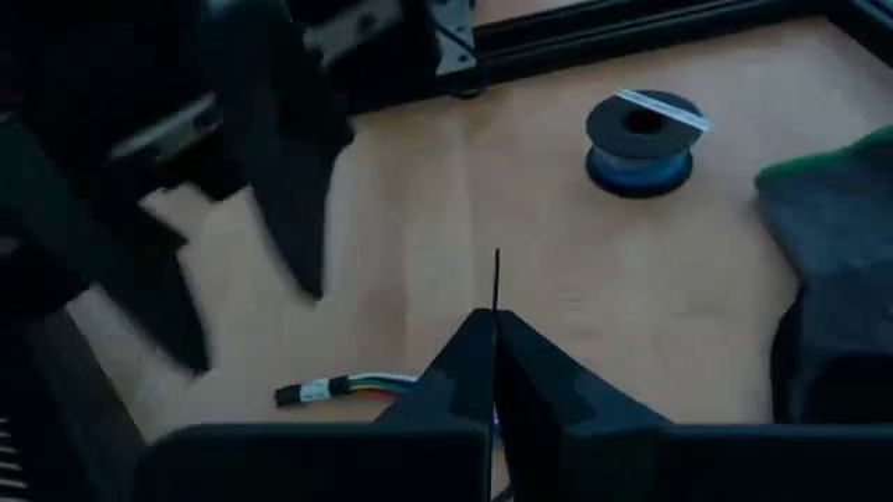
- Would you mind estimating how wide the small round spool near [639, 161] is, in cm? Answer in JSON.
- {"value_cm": 6.9}
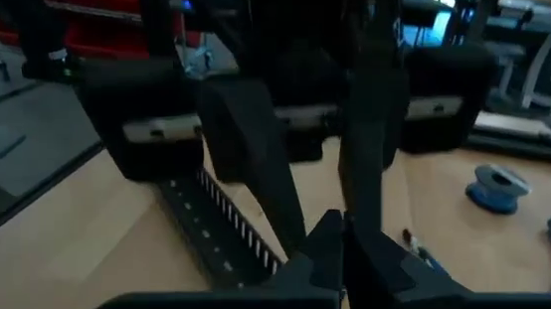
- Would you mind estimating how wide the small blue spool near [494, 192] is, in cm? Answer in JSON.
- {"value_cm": 6.4}
